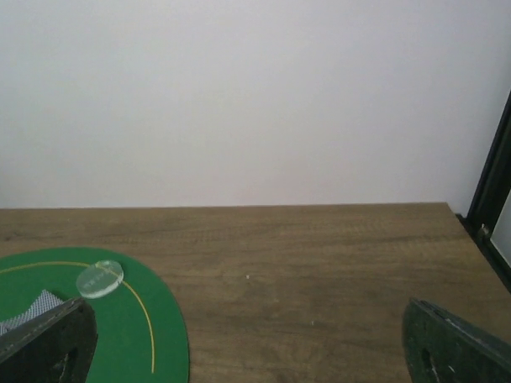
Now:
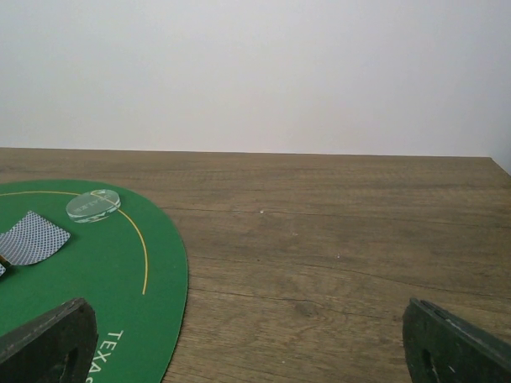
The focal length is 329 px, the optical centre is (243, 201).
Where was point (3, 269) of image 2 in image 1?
hidden
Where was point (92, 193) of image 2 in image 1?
[98, 265]
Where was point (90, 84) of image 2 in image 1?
[84, 154]
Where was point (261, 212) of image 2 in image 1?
[247, 276]
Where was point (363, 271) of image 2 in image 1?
[332, 337]
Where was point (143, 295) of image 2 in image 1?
[152, 373]
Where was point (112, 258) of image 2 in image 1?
[122, 335]
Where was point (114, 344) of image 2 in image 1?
out of view
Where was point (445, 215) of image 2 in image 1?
[403, 272]
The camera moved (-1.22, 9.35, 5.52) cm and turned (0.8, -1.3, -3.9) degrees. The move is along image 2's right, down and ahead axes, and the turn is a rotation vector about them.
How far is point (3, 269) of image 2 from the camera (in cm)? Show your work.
In image 1: hidden, so can't triangulate
Depth ≈ 29.3 cm
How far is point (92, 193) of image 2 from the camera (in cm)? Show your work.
In image 1: (98, 265)
Lens distortion: small
Corrected for the turn = (98, 265) rotated by (-0.8, 1.3, 3.9) degrees = (102, 259)
Parallax in y = 259 - 193 = 66 px
Pixels from centre = 259 - 201 = 58 px
Depth = (focal length * move down - pixels from centre * move ahead) / parallax = (329 * 9.35 - 58 * 5.52) / 66 = (3076.15 - 320.16) / 66 = 2755.99 / 66 = 41.8 cm
